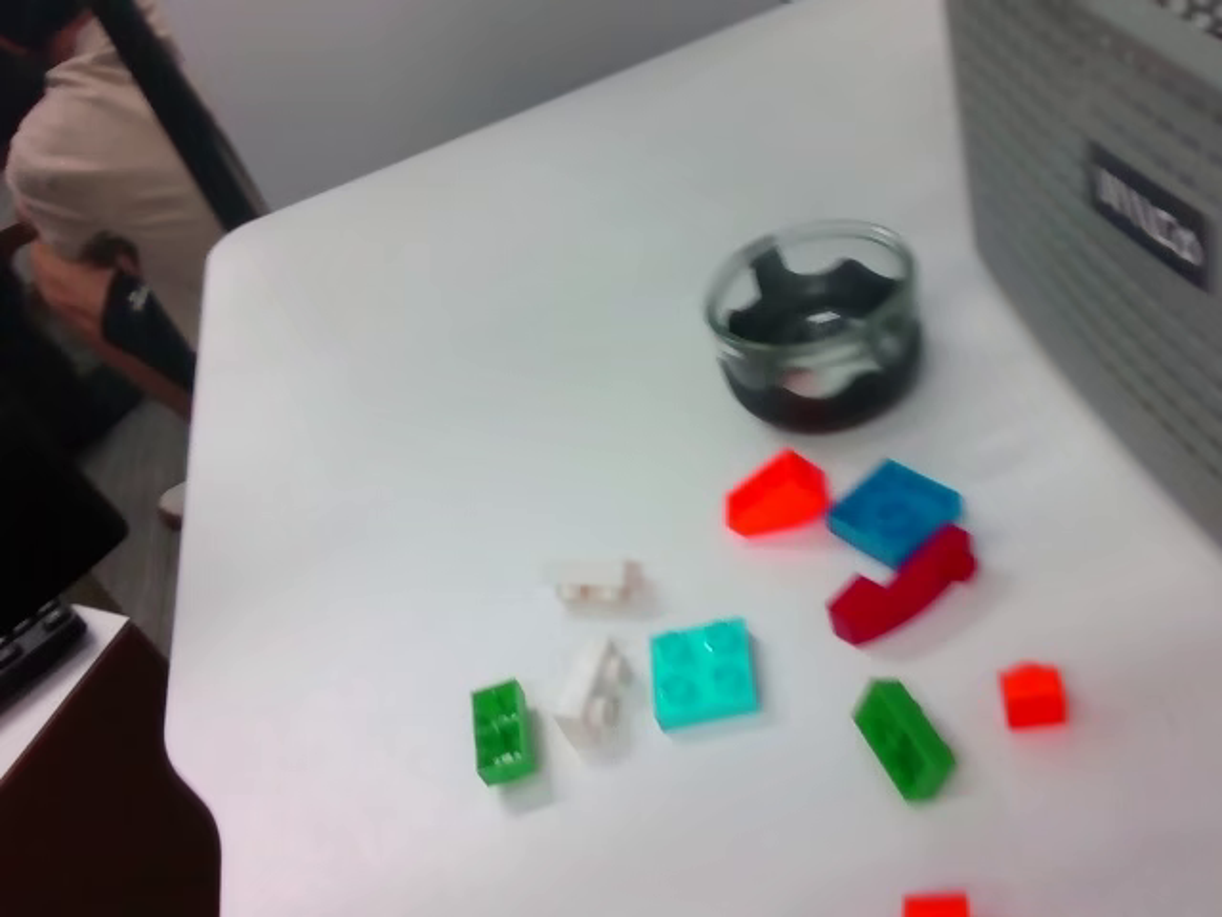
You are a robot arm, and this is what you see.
Q1. Hmm, which would you say is smaller in real life, the bright red block @ (1033, 692) or the blue block @ (898, 507)? Answer in JSON.
A1. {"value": "bright red block"}

Q2. Is the white block @ (587, 711) under 3.2 centimeters wide? Answer in JSON.
A2. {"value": true}

Q3. Toward which side of the frame must the white block @ (587, 711) be moved to get to the blue block @ (898, 507)? Say left or right. Answer in JSON.
A3. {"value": "right"}

